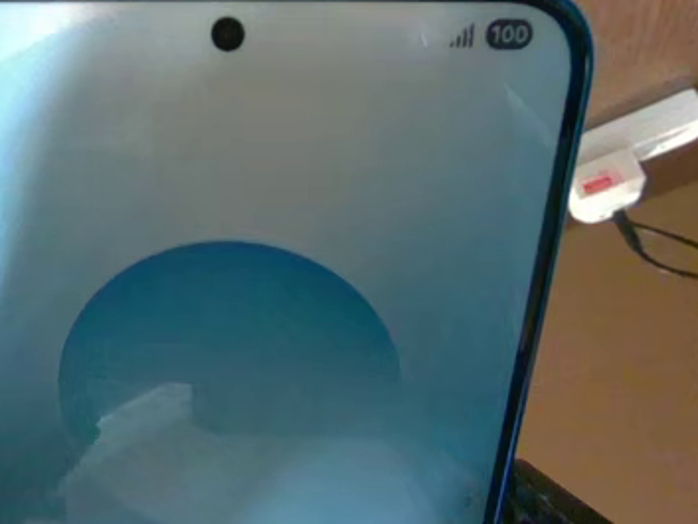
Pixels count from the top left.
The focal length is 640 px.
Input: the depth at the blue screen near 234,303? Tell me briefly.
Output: 7.8 centimeters, roughly.
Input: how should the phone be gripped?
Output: Hold it gently by its side edges and avoid pressing on the screen.
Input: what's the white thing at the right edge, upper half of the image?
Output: It looks like a white plug or adapter with a red mark and a dark cable coming out of it.
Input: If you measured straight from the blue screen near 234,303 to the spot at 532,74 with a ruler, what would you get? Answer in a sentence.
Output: It's about 4.2 centimeters.
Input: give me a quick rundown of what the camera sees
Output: A smartphone fills most of the view, its lit screen showing a pale blue-grey background with a darker blue rounded shape and some glare. To the right there's a white plug-like item with a red mark and a dark cable, against a brown surface. A dark object is partly visible at the bottom, by the phone's edge.
